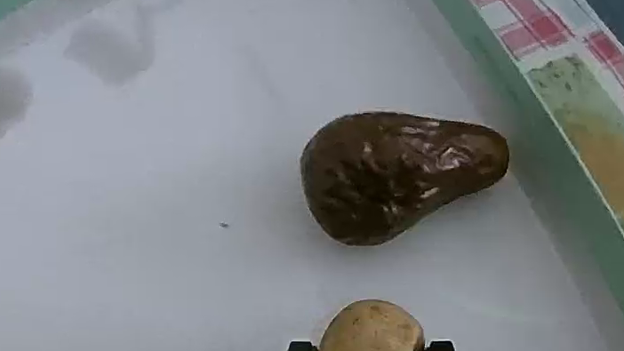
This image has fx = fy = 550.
Does the white tray at (48, 243) appear to the left or to the right of the dark fruit at (374, 171) in the frame?
=> left
Answer up or down. In the frame, which way is the white tray at (48, 243) from the dark fruit at (374, 171)?
=> down
Please say whether the dark fruit at (374, 171) is narrow enough for gripper fingers that open to 60 mm. Yes or no?
=> yes
